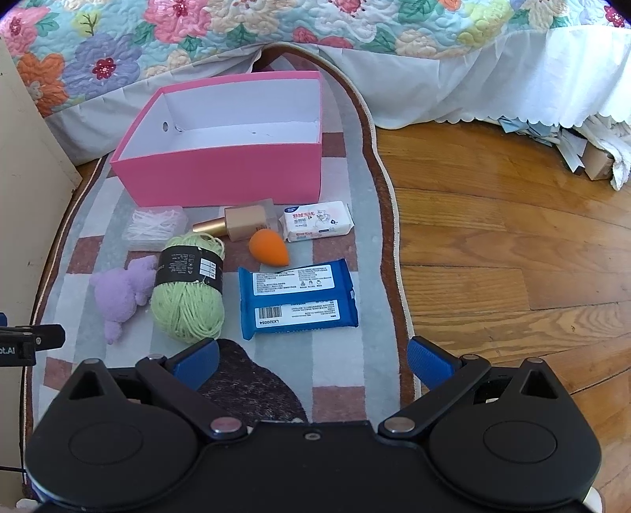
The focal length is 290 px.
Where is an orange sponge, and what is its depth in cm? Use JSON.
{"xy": [266, 244], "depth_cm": 33.9}
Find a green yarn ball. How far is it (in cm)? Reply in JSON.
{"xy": [187, 310], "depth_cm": 26.4}
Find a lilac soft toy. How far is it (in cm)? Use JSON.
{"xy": [121, 291], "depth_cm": 30.3}
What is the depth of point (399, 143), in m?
0.481
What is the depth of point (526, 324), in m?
0.333
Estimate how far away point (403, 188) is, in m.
0.431
